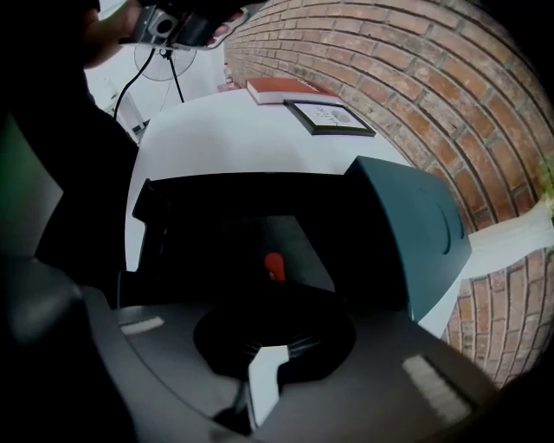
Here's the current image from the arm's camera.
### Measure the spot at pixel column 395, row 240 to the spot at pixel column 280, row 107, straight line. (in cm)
35.3 cm or so.

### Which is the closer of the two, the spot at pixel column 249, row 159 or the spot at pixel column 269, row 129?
It looks like the spot at pixel column 249, row 159 is nearer.

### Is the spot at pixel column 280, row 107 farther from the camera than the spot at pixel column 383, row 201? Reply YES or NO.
YES.

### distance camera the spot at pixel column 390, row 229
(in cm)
Its depth is about 7.9 cm.

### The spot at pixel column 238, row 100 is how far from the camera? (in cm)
26.7 cm or so.

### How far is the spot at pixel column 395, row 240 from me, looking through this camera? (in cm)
7.6 cm or so.

